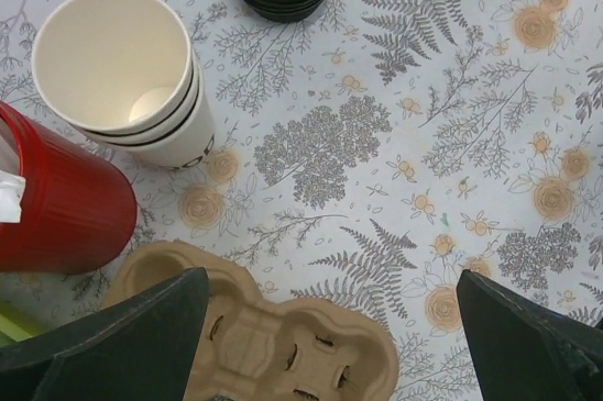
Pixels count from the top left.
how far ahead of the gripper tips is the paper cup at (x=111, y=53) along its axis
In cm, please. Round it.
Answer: Looks like 19 cm.
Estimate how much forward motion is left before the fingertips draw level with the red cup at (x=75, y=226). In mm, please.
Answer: About 101 mm, forward only.
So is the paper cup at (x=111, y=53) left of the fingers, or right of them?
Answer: The answer is left.
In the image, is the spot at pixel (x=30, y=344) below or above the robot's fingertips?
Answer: In the image, the spot at pixel (x=30, y=344) is below the robot's fingertips.
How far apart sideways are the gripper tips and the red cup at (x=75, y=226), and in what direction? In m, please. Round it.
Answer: Estimate: 0.17 m left.
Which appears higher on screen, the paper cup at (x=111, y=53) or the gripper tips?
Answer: The paper cup at (x=111, y=53) is higher in the 2D image.
